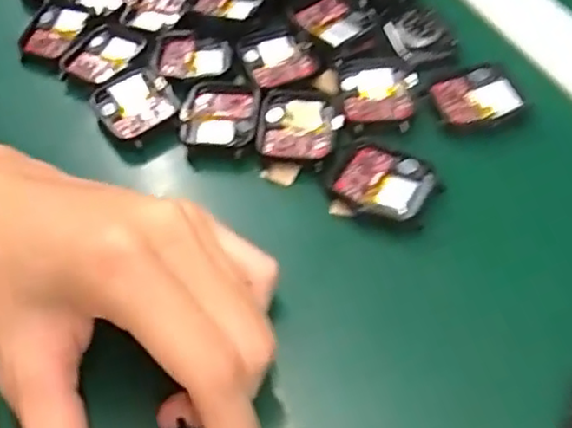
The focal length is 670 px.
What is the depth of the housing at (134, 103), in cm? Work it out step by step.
Endpoints: (101, 125), (168, 83)
Real size ≈ 4.2 cm
Apparent size = √((168 − 101)² + (125 − 83)²) = 79 px
Depth = focal length × real size ÷ apparent size = 670 × 4.2 ÷ 79 = 35.6 cm
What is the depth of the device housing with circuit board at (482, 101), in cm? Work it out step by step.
Endpoints: (437, 114), (513, 84)
Real size ≈ 4.0 cm
Apparent size = √((513 − 437)² + (114 − 84)²) = 82 px
Depth = focal length × real size ÷ apparent size = 670 × 4.0 ÷ 82 = 32.7 cm
